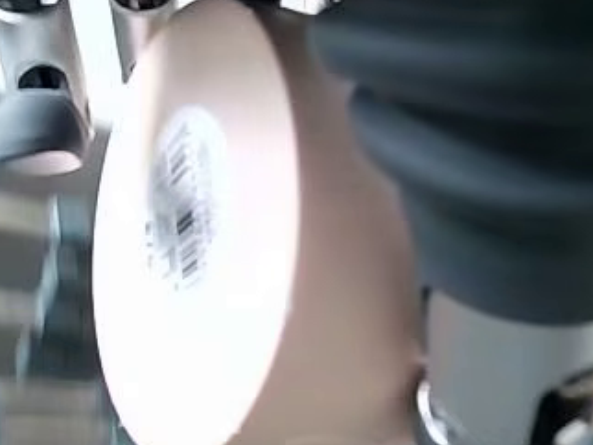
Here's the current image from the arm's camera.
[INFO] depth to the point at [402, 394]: 0.10 m
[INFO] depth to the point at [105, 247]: 0.13 m
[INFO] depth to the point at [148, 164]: 0.12 m
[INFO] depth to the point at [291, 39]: 0.09 m
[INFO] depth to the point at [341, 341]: 0.09 m
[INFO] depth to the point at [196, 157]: 0.11 m
